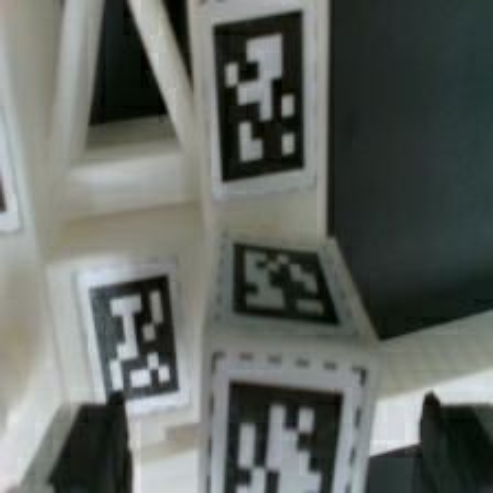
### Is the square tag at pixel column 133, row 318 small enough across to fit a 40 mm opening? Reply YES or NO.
YES

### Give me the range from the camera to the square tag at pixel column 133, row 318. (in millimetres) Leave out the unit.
93

